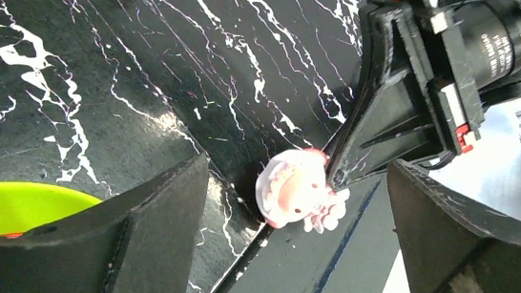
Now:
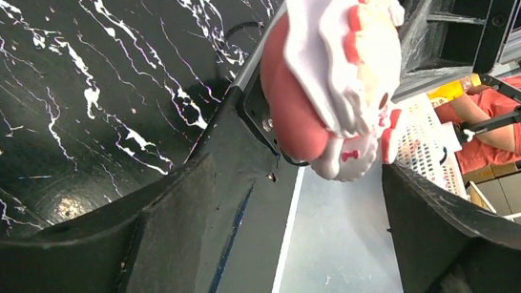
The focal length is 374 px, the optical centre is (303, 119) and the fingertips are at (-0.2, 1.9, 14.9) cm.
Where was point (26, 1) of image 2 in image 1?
[224, 13]
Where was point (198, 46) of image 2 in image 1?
[345, 51]
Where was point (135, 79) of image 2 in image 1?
[291, 75]
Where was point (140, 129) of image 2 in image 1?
[291, 115]
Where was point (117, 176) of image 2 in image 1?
[271, 149]
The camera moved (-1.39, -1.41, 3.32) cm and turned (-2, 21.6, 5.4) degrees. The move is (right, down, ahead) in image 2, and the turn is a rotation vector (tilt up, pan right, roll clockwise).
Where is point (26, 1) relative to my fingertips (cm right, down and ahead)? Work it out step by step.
In image 1: (224, 13)
Lens distortion: too large to triangulate
Depth ≈ 21.4 cm
Right of the camera ≈ -16.2 cm
Down from the camera ≈ -6.9 cm
From the fingertips = (right, down, depth) − fingertips = (-16.2, -6.9, 21.4) − (-0.2, 1.9, 14.9) = (-16.0, -8.8, 6.5) cm
Between the fingers? no
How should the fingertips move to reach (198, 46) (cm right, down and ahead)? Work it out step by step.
In image 1: (345, 51)
Lens distortion: small
With the camera's turn undone = (345, 51) rotated by (2, -21.6, -5.4) degrees = (194, 38)
Disparity in y = 38 − 46 = -8 px, too small to triangulate
Depth ≈ 34.6 cm
Right of the camera ≈ -9.8 cm
Down from the camera ≈ -6.9 cm
From the fingertips = (right, down, depth) − fingertips = (-9.8, -6.9, 34.6) − (-0.2, 1.9, 14.9) = (-9.6, -8.8, 19.7) cm
Between the fingers? no
